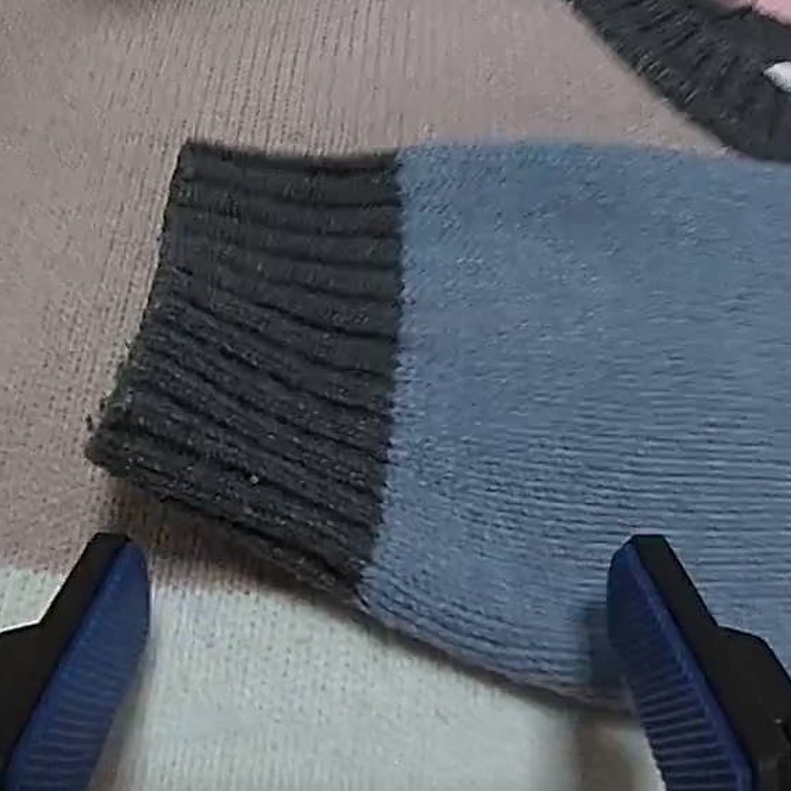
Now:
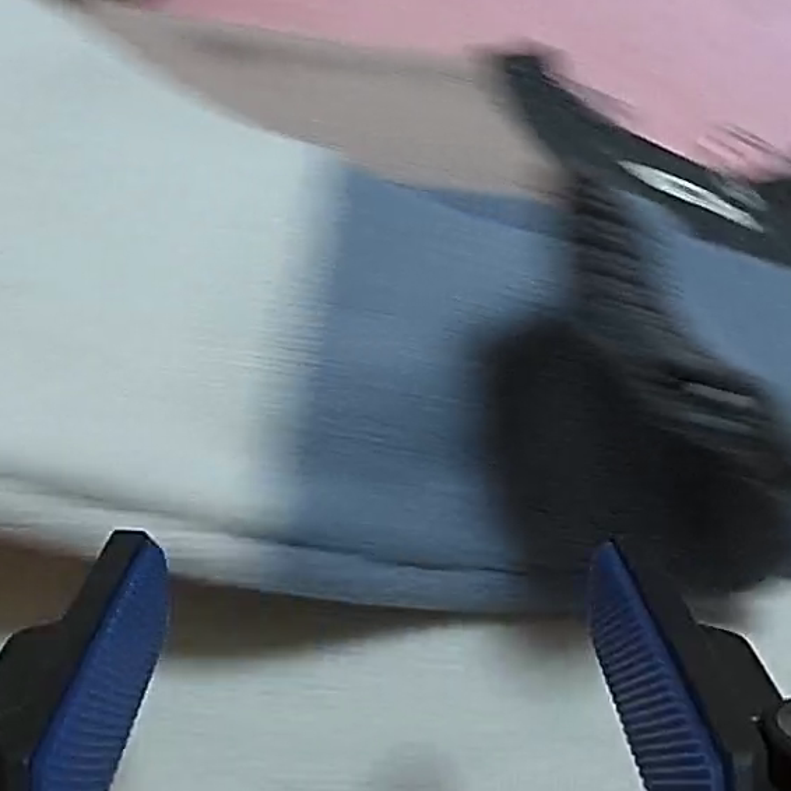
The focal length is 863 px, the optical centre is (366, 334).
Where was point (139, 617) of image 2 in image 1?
on the gripper
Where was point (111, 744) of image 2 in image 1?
on the gripper
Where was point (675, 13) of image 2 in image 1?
out of view
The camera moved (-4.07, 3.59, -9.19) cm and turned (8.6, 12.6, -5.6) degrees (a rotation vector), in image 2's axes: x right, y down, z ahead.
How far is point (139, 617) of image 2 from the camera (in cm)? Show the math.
In image 1: it moves with the camera, so can't triangulate
Depth by eye ≈ 10.1 cm
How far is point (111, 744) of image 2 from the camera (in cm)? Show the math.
In image 1: it moves with the camera, so can't triangulate
Depth by eye ≈ 8.7 cm
